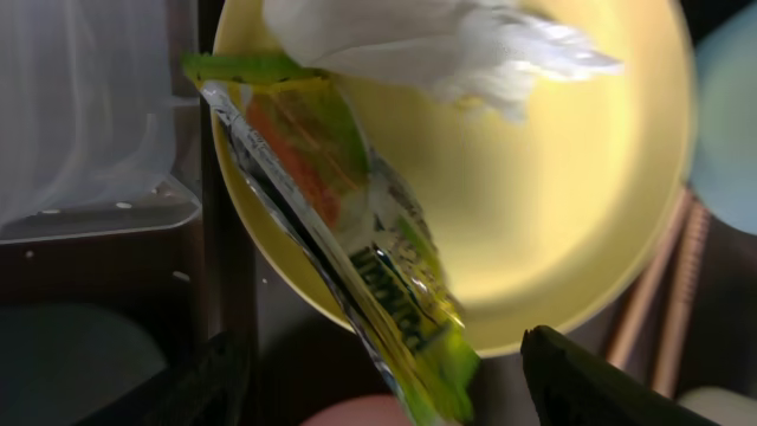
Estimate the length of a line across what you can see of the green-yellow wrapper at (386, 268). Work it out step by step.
Physical size ≈ 12.9 cm
Endpoints: (240, 58), (466, 384)
Size in the image = sqrt((466 - 240)^2 + (384 - 58)^2) = 397 px
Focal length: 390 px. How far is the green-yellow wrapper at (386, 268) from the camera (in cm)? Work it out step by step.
Depth = focal length * physical size / size in the image = 390 * 12.9 / 397 = 12.7 cm
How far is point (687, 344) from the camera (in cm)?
18.8
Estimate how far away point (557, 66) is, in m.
0.14
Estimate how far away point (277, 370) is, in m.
0.15
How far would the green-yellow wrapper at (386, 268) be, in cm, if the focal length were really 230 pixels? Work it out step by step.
Depth = focal length * physical size / size in the image = 230 * 12.9 / 397 = 7.5 cm
